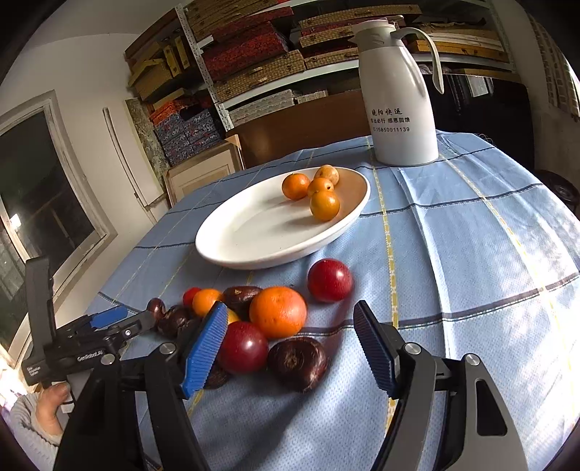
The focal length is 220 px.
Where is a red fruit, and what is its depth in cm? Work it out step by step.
Position in the image: (329, 275)
Edges: (307, 280), (352, 280)
Size in pixels = 352 − 307 = 45 px
True size ≈ 3.8 cm
Depth = focal length × true size ÷ size in pixels = 220 × 3.8 ÷ 45 = 18.6 cm
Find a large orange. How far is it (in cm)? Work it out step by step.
Position in the image: (276, 309)
Edges: (260, 292), (298, 331)
Size in pixels = √((298 − 260)² + (331 − 292)²) = 54 px
True size ≈ 4.2 cm
Depth = focal length × true size ÷ size in pixels = 220 × 4.2 ÷ 54 = 17.1 cm
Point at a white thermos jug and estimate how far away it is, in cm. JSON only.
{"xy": [397, 103], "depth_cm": 29.3}
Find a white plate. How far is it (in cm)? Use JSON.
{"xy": [258, 229], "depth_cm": 32.7}
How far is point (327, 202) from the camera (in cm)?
26.4
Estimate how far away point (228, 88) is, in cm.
99.5
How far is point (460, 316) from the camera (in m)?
0.129
